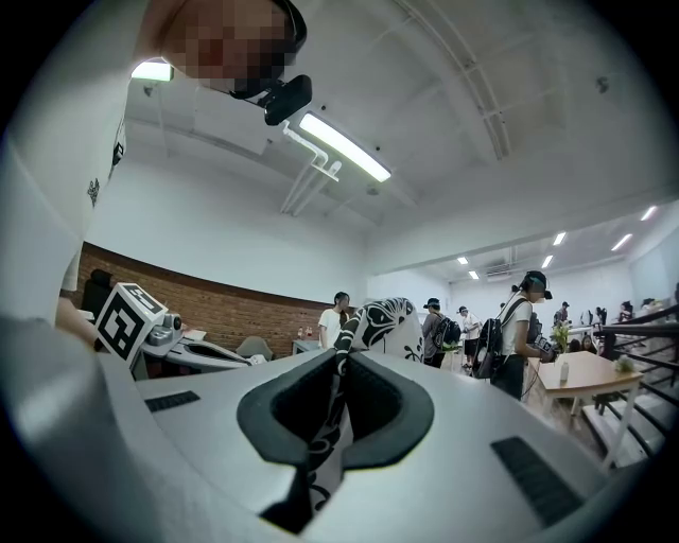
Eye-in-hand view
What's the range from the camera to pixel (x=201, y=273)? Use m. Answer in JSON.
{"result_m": 1.725}
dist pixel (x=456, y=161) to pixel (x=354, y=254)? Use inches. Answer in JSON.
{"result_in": 98.2}
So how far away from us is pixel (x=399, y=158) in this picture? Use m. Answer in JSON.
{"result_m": 2.047}
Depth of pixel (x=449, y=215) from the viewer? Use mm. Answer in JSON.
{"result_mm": 2144}
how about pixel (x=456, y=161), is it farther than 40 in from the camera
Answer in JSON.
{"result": true}
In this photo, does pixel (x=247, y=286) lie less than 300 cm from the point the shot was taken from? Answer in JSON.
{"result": true}
